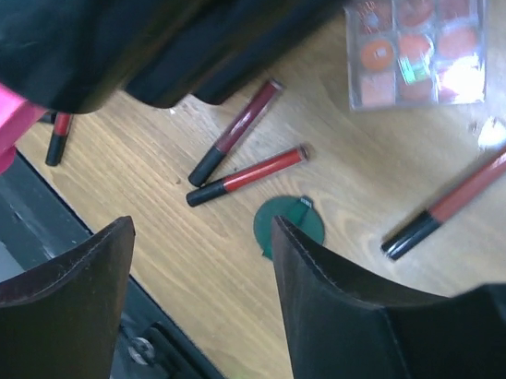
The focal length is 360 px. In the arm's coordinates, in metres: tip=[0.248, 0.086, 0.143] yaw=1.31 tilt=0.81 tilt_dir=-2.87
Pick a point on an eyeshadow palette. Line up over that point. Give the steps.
Eyeshadow palette: pixel (415, 41)
Where the gripper would land: (292, 171)
Gap right in the image ≈ 0.072 m
Gap up in the image ≈ 0.084 m
Image right, in the arm's axes = (cos(yaw), sin(yaw)) = (cos(1.31), sin(1.31)) = (0.258, 0.966)
Image up, in the arm's axes = (-sin(yaw), cos(yaw)) = (-0.966, 0.258)
Move = gap right × image right + gap up × image up = 0.072 × (0.258, 0.966) + 0.084 × (-0.966, 0.258) = (-0.063, 0.091) m
New position = tip + move = (0.248, 0.086) + (-0.063, 0.091) = (0.185, 0.177) m
Length of the move = √((-0.063)² + 0.091²) = 0.111 m
Lined up before moving (within 0.02 m)? 0.111 ≥ 0.02, so no
